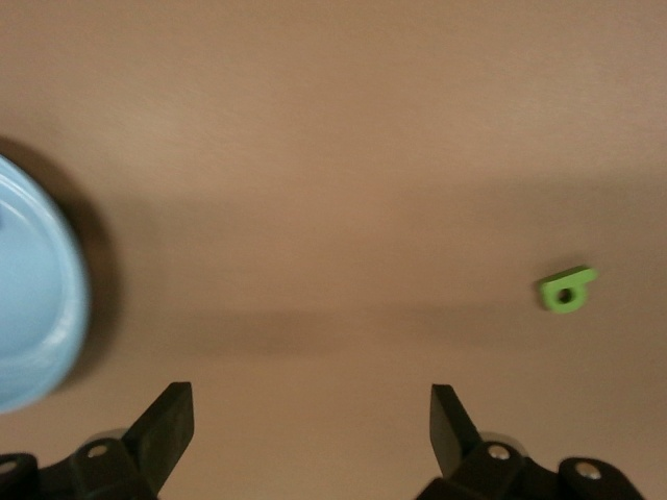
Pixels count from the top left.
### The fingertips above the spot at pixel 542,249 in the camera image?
No.

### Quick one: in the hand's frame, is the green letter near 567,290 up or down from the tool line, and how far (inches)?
It's 1.2 in up in the gripper's frame.

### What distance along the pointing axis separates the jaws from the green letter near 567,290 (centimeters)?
Looks like 9.8 cm.

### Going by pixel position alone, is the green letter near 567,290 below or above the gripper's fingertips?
The green letter near 567,290 appears above the gripper's fingertips in the image.

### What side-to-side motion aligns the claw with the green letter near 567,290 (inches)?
I'd say 6.3 in right.

